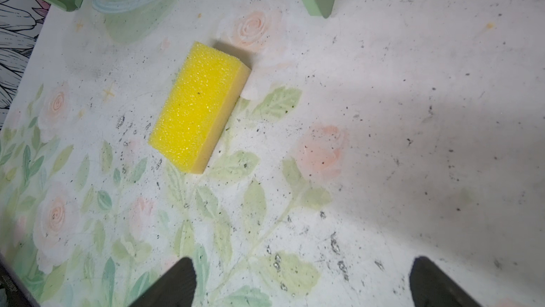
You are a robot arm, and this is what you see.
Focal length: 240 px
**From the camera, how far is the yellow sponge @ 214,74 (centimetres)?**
In camera coordinates, the yellow sponge @ 214,74 has a depth of 23.6 cm.

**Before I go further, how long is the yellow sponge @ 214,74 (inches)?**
The overall length of the yellow sponge @ 214,74 works out to 4.5 in.

